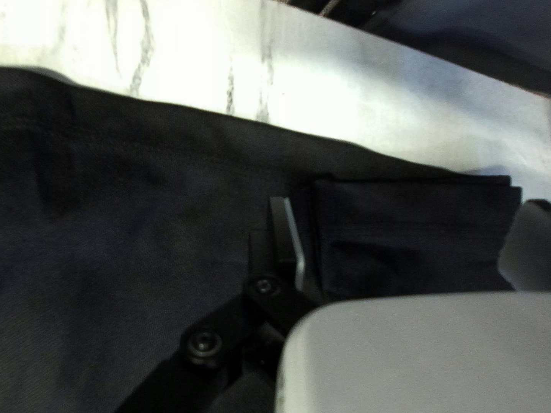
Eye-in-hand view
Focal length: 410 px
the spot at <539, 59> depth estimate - 24.0 cm.
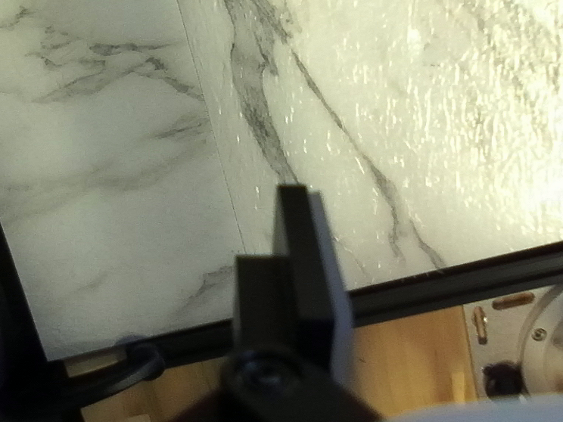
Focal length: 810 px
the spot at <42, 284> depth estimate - 56.0 cm.
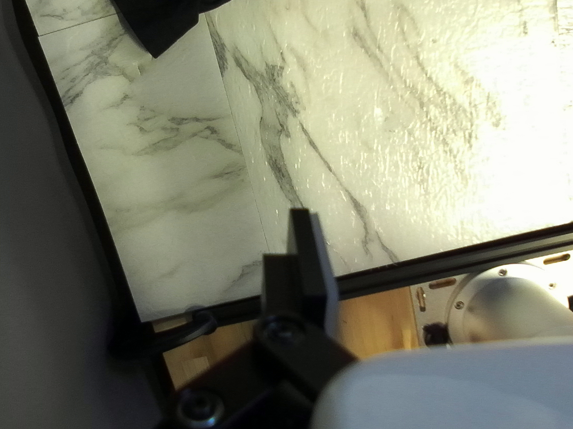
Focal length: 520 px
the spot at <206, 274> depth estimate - 56.5 cm.
